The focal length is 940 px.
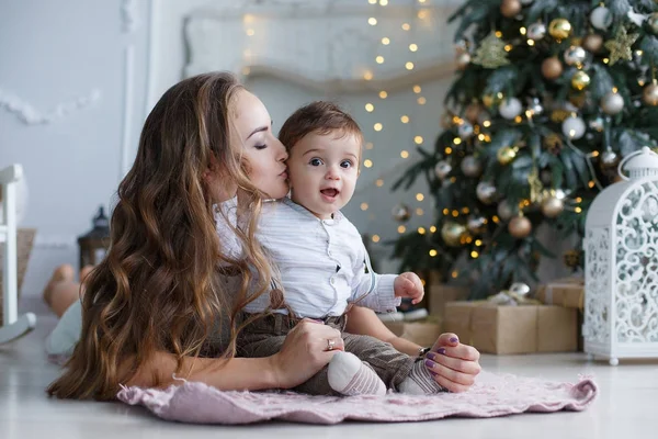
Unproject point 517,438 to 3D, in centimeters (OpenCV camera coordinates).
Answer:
(26, 30, 129)

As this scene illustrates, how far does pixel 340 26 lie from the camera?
13.2ft

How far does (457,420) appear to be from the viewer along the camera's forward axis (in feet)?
4.70

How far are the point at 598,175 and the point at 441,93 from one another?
3.46ft

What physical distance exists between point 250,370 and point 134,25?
301 centimetres

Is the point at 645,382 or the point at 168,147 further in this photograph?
the point at 645,382

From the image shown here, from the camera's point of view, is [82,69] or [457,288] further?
[82,69]

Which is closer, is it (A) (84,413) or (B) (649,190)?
(A) (84,413)

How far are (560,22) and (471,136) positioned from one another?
0.49 meters

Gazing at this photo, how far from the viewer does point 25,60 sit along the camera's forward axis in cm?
429

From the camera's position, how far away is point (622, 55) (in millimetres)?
2920

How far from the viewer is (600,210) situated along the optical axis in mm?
2473

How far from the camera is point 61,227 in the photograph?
428cm

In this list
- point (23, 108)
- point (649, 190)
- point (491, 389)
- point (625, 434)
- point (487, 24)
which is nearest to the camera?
point (625, 434)

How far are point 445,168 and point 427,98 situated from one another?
79 centimetres

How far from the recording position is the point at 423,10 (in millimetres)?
3961

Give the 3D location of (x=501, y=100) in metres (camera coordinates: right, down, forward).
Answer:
(0.56, -0.38, 3.05)

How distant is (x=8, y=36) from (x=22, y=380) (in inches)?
107

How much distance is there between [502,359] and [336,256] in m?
1.04

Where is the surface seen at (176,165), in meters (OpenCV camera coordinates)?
(-0.26, -0.09, 1.59)

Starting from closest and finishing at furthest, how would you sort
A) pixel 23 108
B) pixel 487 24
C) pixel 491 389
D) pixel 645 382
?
pixel 491 389 → pixel 645 382 → pixel 487 24 → pixel 23 108

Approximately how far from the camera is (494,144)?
117 inches

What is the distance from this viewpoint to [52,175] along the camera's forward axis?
428 centimetres
